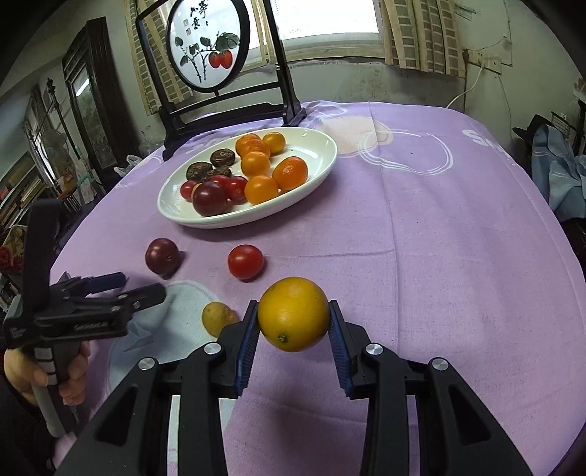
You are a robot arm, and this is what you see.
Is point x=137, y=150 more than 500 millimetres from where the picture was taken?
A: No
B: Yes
B

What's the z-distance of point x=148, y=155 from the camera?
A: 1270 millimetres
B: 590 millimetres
A

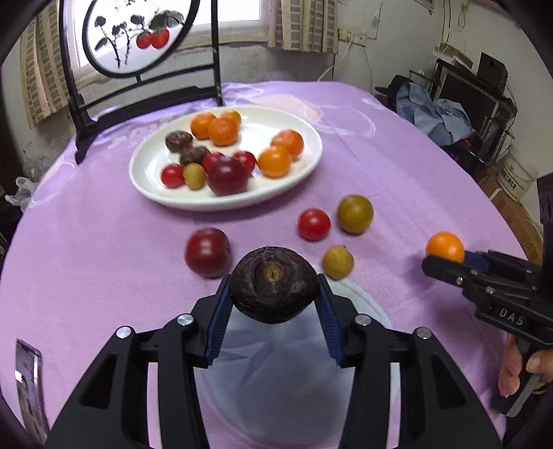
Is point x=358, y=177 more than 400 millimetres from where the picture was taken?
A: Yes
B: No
B

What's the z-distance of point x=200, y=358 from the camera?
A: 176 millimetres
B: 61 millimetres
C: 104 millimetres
B

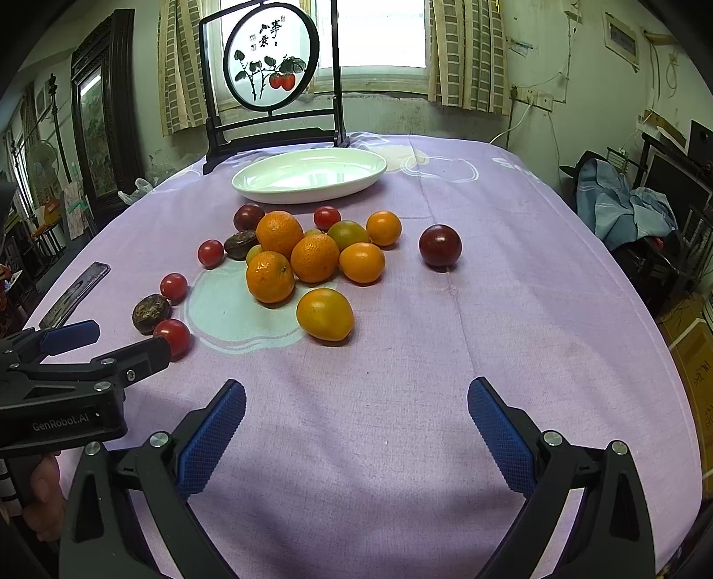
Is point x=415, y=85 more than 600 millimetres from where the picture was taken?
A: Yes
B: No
A

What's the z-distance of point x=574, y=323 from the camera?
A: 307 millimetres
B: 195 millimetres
B

